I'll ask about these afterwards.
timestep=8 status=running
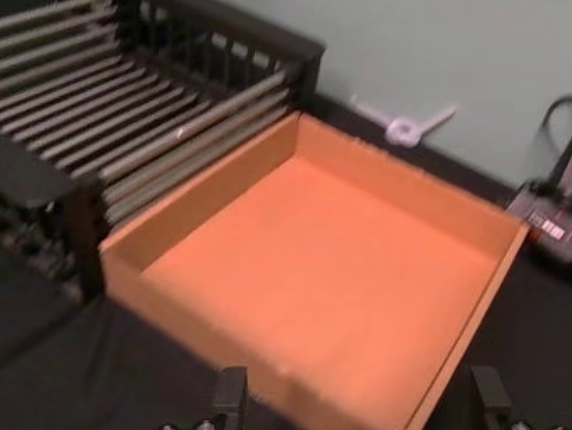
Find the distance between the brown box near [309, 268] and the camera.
The brown box near [309, 268] sits about 0.369 m away.
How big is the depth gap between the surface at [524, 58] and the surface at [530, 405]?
It's 0.098 m deeper.
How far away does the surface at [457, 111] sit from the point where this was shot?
Roughly 0.461 m.
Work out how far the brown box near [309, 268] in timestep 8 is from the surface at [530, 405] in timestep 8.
They're about 0.160 m apart.
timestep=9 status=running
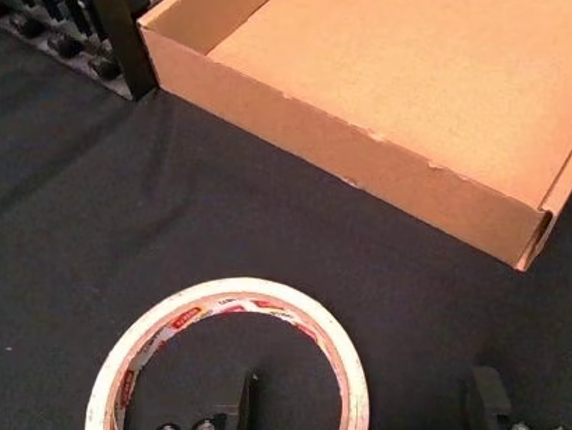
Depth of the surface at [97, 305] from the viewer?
It's 0.220 m away.
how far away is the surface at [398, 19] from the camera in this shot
That's 0.301 m.
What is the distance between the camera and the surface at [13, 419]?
It's 0.197 m away.
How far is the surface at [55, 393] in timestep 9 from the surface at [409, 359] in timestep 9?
Around 0.127 m.
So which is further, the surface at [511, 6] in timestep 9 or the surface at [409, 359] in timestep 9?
the surface at [511, 6] in timestep 9
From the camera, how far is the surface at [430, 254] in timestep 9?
0.217 m or so.
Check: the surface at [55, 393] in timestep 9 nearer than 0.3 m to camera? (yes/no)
yes
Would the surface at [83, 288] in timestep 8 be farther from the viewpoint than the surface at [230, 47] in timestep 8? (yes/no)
no
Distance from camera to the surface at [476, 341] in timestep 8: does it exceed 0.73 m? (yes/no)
no
